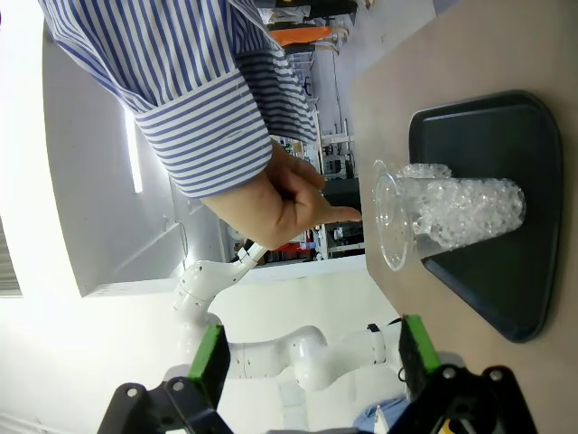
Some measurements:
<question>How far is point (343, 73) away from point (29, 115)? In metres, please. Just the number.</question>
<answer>3.91</answer>
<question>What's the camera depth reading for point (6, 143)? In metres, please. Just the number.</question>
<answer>1.58</answer>
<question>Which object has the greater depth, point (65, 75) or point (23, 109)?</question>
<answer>point (65, 75)</answer>
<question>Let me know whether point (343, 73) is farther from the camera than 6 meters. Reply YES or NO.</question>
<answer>NO.</answer>
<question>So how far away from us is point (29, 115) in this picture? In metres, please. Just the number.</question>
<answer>1.60</answer>
